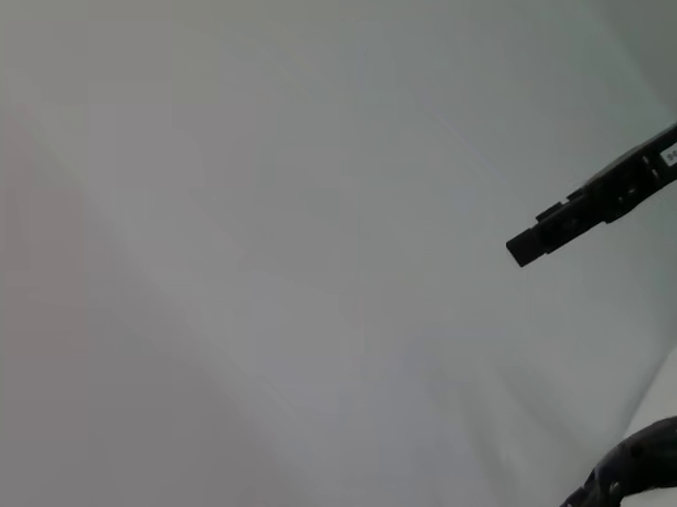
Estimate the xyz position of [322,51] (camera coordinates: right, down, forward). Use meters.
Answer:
(-0.013, -0.165, 0.647)

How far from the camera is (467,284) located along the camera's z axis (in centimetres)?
64.2

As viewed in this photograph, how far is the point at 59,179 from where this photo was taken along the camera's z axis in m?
0.414

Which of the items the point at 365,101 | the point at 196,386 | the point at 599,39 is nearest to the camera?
the point at 196,386

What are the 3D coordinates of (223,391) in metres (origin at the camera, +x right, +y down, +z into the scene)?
(-0.061, 0.073, 0.421)

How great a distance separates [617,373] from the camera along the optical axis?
0.706m

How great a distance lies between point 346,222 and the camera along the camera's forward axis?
579 mm

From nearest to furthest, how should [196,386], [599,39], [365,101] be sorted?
[196,386] → [365,101] → [599,39]

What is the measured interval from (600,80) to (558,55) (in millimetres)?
62

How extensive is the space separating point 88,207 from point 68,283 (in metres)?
0.046

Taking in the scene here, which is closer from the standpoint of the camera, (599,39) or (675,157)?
(675,157)

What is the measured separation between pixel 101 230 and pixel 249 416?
0.126 metres

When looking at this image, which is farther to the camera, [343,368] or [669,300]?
[669,300]

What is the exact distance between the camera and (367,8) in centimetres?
70.9

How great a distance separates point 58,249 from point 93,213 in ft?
0.099

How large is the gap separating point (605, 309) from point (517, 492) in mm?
226

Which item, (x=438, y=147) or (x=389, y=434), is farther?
(x=438, y=147)

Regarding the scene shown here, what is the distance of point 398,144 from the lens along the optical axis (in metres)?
0.660

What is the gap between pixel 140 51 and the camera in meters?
0.500

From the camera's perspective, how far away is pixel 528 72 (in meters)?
0.815

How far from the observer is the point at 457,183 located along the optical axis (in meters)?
0.686

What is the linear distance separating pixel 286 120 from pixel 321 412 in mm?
220

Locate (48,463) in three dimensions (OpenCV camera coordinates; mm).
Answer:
(-127, 92, 349)
